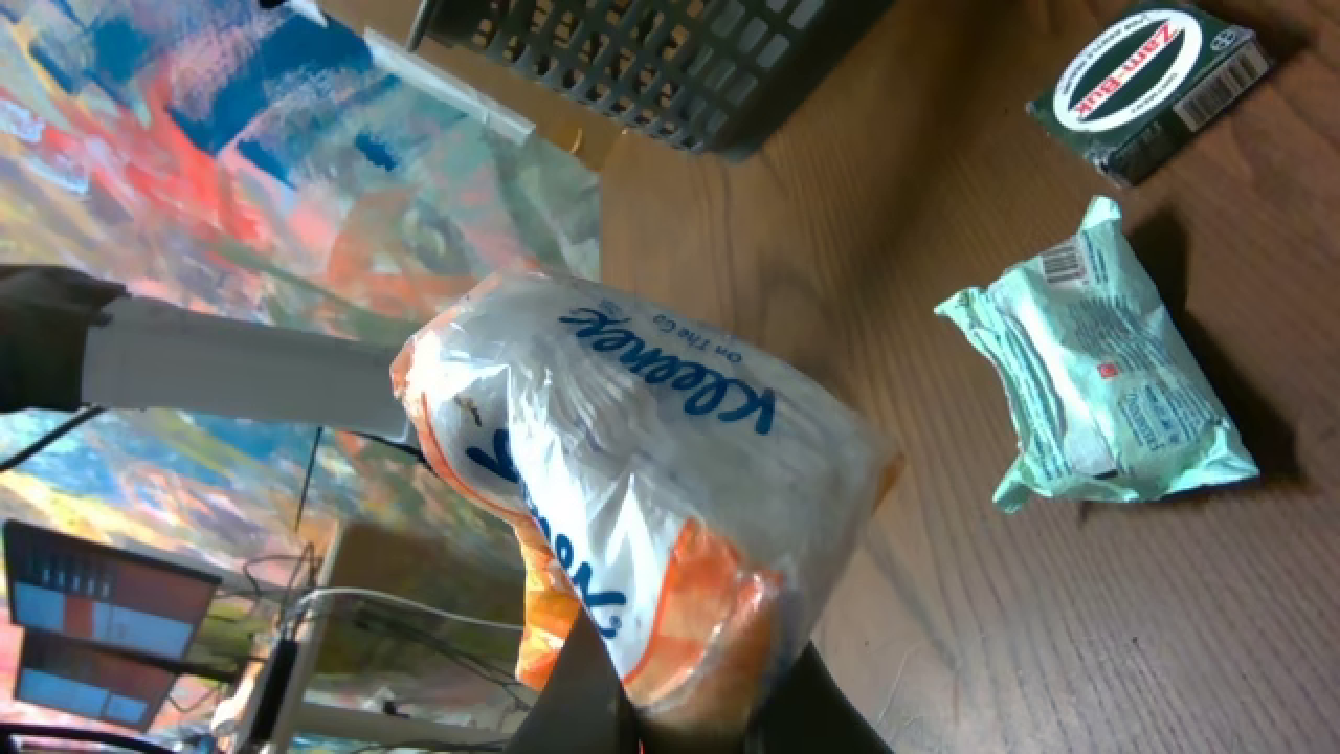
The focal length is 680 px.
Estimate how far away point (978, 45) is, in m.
0.401
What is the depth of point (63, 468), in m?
1.465
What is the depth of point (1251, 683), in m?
0.198
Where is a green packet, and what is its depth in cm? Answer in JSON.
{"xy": [1123, 426], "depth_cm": 22.3}
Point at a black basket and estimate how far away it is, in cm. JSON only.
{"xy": [696, 70], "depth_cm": 51.8}
